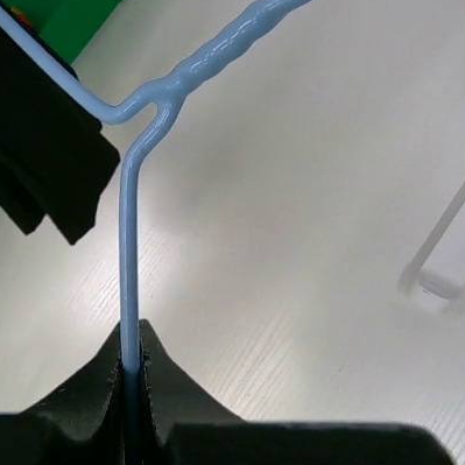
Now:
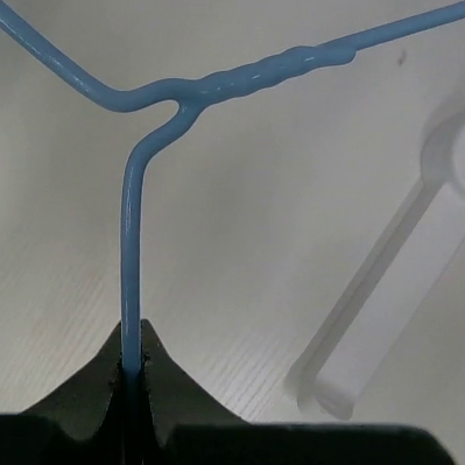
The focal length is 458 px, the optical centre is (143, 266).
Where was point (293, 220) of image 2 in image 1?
[395, 153]
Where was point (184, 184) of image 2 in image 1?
[303, 137]
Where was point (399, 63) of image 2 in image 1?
out of view
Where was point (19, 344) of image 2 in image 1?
[184, 260]
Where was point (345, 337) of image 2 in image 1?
[446, 234]
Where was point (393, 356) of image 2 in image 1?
out of view
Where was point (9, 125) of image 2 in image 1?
[181, 115]
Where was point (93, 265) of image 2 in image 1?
[237, 200]
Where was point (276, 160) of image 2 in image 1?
[377, 109]
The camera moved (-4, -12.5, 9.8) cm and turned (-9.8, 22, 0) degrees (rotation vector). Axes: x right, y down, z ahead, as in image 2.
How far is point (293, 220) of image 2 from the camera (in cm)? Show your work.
In image 1: (395, 153)
Lens distortion: small
Without the rotation = (395, 153) rotated by (9.8, -22, 0) degrees = (205, 84)
Shift in y = 84 − 220 = -136 px
Pixels from centre = 84 − 266 = -182 px
Depth = (focal length × move down − pixels from centre × move ahead) / shift = (458 × (-12.5) − (-182) × 9.8) / (-136) = (-5725 − (-1783.6)) / (-136) = -3941.4 / (-136) = 29.0 cm
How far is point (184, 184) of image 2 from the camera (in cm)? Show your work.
In image 1: (303, 137)
Lens distortion: small
Without the rotation = (303, 137) rotated by (9.8, -22, 0) degrees = (125, 57)
Shift in y = 57 − 184 = -127 px
Pixels from centre = 57 − 266 = -209 px
Depth = (focal length × move down − pixels from centre × move ahead) / shift = (458 × (-12.5) − (-209) × 9.8) / (-127) = (-5725 − (-2048.2)) / (-127) = -3676.8 / (-127) = 29.0 cm
